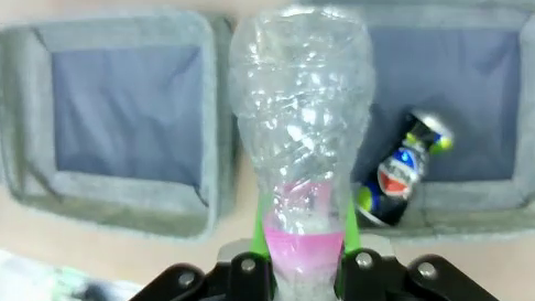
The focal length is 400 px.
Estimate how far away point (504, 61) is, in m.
0.371
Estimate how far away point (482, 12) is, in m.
0.362
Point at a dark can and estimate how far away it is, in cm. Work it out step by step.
Pixel: (386, 191)
Opposite edges: (369, 220), (438, 117)
Size in the image = √((438 − 369)² + (220 − 117)²) = 124 px
True size ≈ 11.7 cm
Distance = focal length × true size ÷ size in the image = 400 × 11.7 ÷ 124 = 37.7 cm
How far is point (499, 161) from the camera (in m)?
0.389
